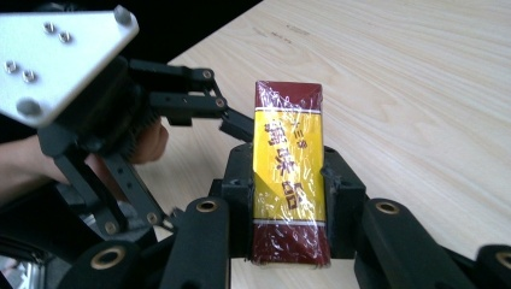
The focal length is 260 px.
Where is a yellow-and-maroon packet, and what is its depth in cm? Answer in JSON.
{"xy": [289, 241], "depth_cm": 8.0}
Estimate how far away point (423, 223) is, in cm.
18.0
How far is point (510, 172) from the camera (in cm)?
18.1
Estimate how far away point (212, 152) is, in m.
0.293
